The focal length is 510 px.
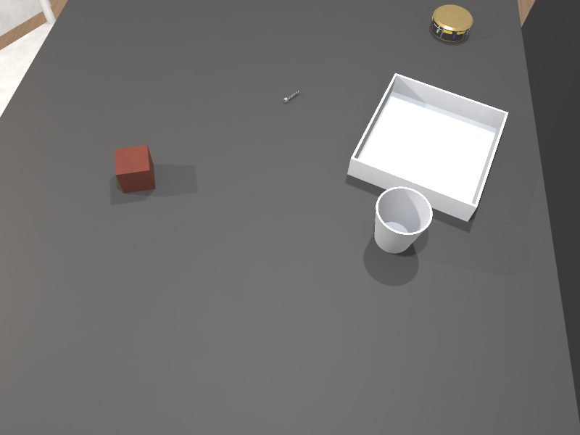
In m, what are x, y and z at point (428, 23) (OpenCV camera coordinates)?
(0.305, -0.426, 1.127)

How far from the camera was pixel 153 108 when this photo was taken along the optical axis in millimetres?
968

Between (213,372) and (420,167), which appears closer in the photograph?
(213,372)

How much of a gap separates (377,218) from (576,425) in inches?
15.33

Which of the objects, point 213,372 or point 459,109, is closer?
point 213,372

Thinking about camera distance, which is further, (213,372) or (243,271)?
(243,271)

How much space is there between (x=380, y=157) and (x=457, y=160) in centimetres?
14.0

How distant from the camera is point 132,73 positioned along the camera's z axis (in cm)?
101.3

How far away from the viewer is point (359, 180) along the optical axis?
2.953 ft

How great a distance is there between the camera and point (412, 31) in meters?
1.111

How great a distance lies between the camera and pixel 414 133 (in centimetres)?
95.7

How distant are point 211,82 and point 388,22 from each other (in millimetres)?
419

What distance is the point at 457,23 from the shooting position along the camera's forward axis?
1077 millimetres

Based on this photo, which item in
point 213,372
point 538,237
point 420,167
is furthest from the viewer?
point 420,167

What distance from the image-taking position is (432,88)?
0.962 meters

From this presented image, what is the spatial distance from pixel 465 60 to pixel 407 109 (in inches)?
7.89

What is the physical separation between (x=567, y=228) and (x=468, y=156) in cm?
36.7

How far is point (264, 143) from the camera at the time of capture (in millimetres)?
934

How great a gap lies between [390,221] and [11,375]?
606 millimetres

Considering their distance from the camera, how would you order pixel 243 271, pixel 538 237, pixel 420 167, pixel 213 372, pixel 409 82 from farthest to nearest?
pixel 409 82, pixel 420 167, pixel 538 237, pixel 243 271, pixel 213 372

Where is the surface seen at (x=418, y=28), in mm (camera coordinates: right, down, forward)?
(280, -411, 1117)

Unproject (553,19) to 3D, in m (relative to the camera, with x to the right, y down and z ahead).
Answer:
(0.691, -0.520, 1.346)

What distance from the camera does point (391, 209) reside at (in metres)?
0.829
